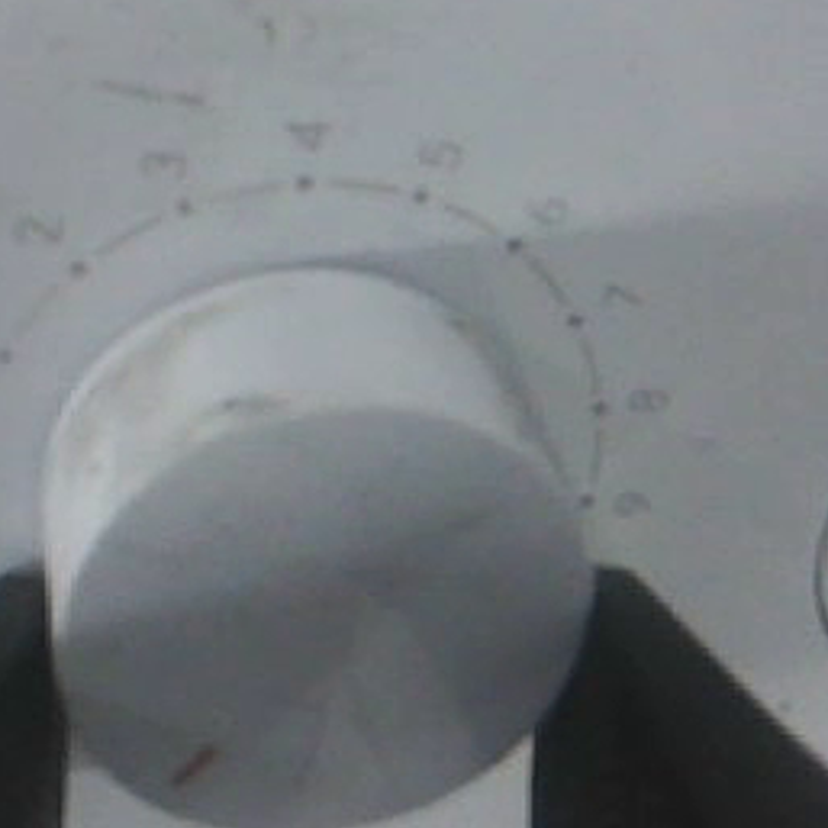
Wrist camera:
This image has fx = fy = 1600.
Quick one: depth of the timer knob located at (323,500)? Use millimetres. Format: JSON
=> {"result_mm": 102}
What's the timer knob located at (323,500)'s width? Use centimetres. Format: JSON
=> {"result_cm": 3.5}
